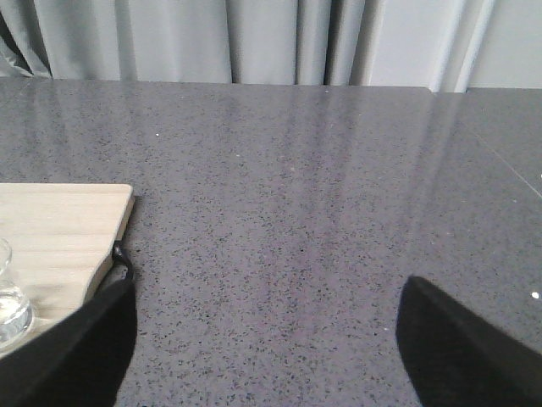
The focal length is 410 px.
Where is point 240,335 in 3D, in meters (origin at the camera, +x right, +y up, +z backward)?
(-0.025, -0.105, -0.310)

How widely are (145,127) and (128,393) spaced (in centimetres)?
38.1

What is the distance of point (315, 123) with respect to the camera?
24.16 inches

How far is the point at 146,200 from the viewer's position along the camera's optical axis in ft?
1.44

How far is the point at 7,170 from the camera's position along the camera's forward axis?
1.531 feet

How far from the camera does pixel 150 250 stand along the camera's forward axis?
0.38 m

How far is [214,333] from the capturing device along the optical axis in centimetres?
31.0

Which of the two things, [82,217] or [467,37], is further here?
[467,37]

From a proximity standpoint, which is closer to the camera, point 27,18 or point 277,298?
point 277,298

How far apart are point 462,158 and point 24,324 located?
1.685 ft

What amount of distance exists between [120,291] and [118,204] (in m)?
0.32

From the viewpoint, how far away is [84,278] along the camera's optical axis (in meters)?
0.32

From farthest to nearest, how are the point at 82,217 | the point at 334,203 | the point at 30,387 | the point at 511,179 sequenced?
the point at 511,179 → the point at 334,203 → the point at 82,217 → the point at 30,387

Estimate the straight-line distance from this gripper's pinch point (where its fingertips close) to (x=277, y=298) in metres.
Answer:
0.23

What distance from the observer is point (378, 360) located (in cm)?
30.0

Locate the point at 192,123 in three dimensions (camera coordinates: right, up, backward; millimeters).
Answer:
(-116, 101, -591)

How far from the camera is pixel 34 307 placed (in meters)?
0.30

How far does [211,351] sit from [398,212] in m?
0.25

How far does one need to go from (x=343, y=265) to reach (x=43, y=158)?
0.37 meters

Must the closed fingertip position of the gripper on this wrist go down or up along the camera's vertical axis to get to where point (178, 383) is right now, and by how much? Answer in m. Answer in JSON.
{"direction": "down", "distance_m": 0.094}

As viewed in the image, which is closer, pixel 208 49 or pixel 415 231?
pixel 415 231

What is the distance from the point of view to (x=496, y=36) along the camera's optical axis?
0.72 meters

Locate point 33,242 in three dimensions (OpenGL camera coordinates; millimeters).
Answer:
(-202, -40, -351)

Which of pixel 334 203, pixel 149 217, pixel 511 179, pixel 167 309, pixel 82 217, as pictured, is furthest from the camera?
pixel 511 179

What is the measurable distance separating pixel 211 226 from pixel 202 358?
14.2cm

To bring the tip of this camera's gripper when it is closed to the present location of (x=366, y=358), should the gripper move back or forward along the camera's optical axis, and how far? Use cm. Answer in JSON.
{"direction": "forward", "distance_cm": 18.4}

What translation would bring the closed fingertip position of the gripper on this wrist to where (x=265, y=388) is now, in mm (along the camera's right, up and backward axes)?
(-7, -97, -161)
